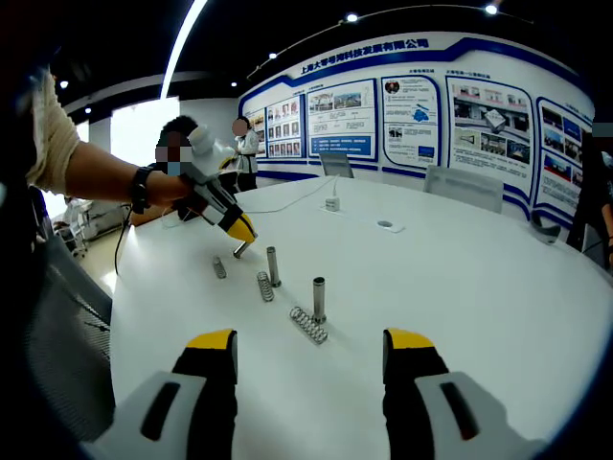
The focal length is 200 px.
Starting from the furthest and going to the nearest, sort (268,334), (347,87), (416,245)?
1. (347,87)
2. (416,245)
3. (268,334)

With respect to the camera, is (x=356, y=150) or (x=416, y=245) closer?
(x=416, y=245)

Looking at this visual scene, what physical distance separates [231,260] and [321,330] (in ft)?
0.731

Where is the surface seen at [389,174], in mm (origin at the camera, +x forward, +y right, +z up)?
(2085, 897, 703)

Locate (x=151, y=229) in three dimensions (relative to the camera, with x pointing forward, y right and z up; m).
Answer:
(0.514, -0.520, 0.025)

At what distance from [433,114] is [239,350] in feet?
7.366

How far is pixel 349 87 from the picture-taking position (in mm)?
1983

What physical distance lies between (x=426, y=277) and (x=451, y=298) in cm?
5.8

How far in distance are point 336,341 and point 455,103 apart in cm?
219.3

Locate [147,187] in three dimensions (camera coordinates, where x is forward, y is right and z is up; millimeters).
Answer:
(230, -250, 77)

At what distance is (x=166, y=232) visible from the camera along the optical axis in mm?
482

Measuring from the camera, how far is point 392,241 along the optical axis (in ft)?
1.300

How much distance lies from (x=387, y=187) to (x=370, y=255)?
2.372ft

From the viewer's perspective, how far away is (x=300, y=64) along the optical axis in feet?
7.587

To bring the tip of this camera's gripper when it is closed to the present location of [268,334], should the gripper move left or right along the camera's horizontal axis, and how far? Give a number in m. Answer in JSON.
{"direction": "left", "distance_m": 0.048}

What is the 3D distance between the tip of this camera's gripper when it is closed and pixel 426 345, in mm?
73

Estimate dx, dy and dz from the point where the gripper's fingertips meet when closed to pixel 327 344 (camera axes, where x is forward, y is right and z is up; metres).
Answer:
(0.058, 0.013, -0.047)

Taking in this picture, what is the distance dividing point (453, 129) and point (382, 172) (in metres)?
0.988

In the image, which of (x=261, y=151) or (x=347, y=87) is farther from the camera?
(x=261, y=151)

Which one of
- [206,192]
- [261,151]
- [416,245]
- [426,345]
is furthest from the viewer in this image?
[261,151]

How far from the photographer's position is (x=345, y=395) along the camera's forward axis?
130mm

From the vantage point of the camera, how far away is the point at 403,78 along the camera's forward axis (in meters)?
1.471

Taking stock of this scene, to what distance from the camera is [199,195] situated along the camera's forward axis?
255 mm

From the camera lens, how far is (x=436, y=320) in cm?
19.4

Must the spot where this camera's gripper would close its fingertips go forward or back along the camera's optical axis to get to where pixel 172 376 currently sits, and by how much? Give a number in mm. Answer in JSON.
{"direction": "back", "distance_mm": 75}

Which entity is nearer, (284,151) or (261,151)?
(284,151)

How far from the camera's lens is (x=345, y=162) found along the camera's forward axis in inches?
84.73
